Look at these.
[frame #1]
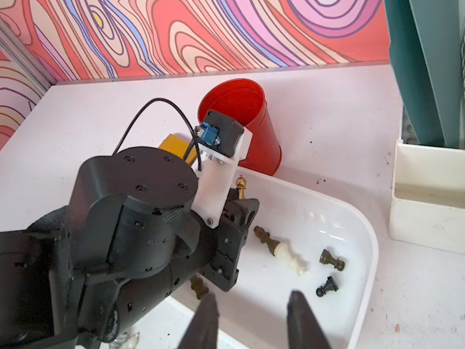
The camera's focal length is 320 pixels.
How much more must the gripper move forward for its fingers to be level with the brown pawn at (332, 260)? About 20 cm.
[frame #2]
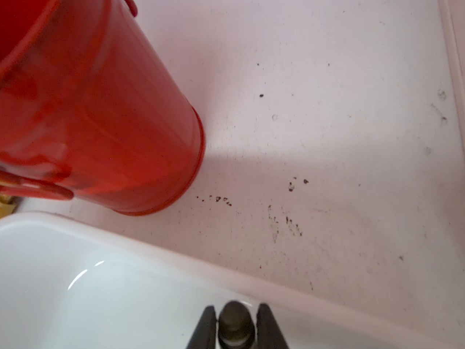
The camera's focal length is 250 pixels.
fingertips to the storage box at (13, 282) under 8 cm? Nope
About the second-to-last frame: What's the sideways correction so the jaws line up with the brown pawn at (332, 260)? 9 cm right to line up with the brown pawn at (332, 260).
